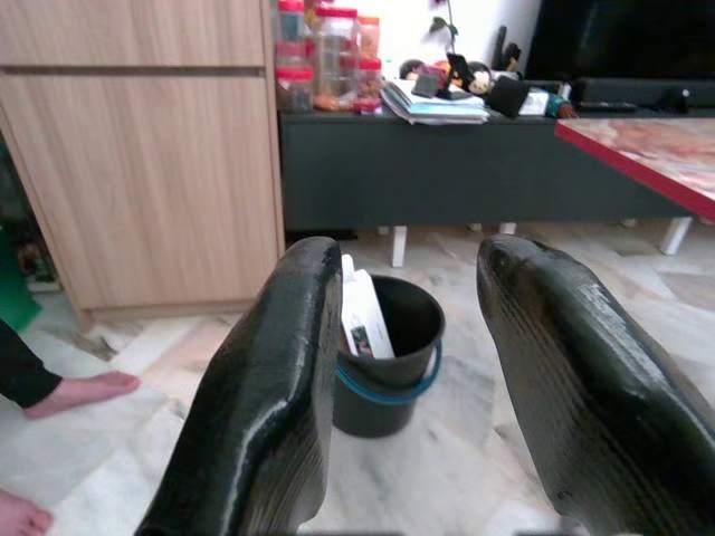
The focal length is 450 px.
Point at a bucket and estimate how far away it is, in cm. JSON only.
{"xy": [378, 391], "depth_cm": 89.2}
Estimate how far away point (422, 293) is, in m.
1.026
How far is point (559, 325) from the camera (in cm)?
6.5
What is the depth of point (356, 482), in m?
0.919
